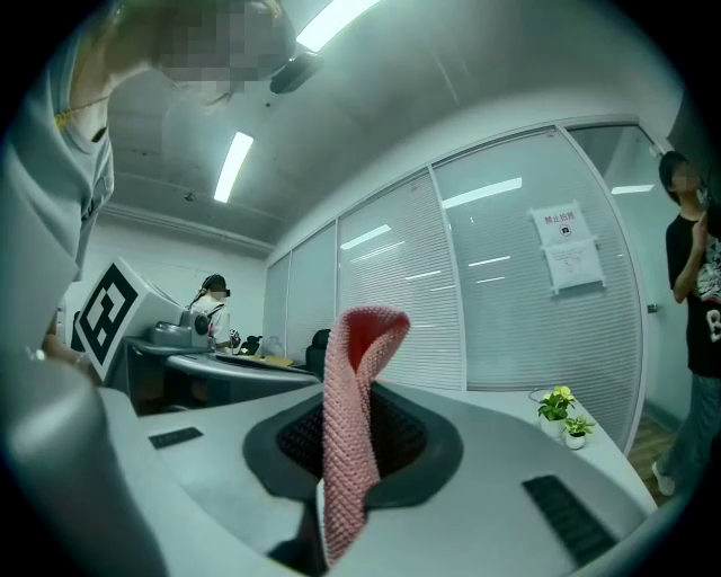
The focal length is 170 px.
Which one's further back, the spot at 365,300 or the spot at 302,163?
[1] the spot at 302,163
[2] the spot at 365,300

1

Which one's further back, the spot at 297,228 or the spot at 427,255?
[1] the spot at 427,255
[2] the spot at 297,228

2

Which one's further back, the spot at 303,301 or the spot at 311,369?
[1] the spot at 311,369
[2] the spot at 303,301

2

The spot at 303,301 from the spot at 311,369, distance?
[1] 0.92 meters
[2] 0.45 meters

1

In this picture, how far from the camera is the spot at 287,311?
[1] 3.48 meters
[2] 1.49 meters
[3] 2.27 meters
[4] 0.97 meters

3

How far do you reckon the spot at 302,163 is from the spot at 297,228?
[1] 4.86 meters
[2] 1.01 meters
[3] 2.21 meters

2

